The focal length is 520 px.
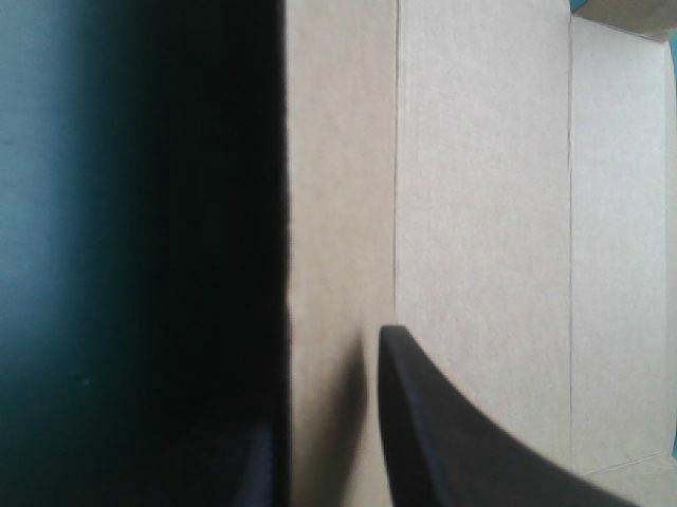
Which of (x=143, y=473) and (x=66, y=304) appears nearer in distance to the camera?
(x=143, y=473)

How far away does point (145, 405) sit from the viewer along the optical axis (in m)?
0.103

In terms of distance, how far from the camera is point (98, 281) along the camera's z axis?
9.7 centimetres

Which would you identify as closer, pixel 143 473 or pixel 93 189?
pixel 143 473

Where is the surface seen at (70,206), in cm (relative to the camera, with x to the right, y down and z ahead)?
(-4.7, -0.4, 9.3)

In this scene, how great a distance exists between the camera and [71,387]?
0.306 ft

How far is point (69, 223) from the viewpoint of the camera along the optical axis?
3.67 inches

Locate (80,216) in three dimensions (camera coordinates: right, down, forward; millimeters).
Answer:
(-46, -2, 95)

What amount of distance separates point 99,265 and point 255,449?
0.155 feet

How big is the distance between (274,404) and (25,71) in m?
0.069

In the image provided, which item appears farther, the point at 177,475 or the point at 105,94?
the point at 105,94

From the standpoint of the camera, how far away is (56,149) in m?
0.092

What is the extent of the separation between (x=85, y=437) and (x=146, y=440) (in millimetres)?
12

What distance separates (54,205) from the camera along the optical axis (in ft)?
0.300

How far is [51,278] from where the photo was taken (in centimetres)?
9.1

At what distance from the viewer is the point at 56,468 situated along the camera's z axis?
91mm
